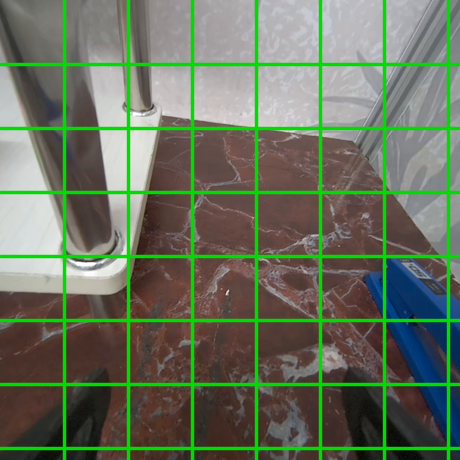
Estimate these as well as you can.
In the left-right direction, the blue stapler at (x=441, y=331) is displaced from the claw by 15.3cm right.
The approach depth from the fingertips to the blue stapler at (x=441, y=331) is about 6.7cm.
